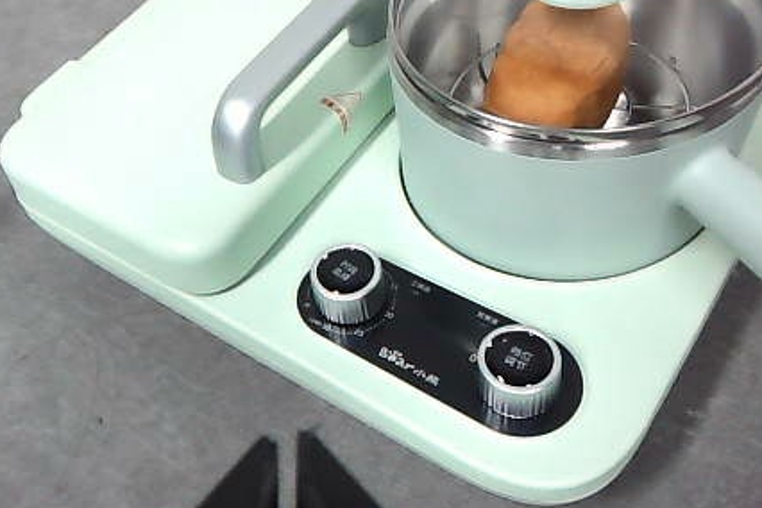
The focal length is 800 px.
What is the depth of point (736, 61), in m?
0.333
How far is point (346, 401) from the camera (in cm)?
36.4
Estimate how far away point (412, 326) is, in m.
0.364
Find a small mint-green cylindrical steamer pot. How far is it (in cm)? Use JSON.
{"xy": [557, 204], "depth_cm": 32.4}
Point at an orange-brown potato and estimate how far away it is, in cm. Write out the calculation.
Pixel: (560, 65)
Endpoints: (499, 54), (623, 70)
Size in pixels = √((623 - 499)² + (70 - 54)²) = 125 px
Actual size ≈ 5.1 cm
Distance = focal length · actual size / size in pixels = 800 · 5.1 / 125 = 32.6 cm
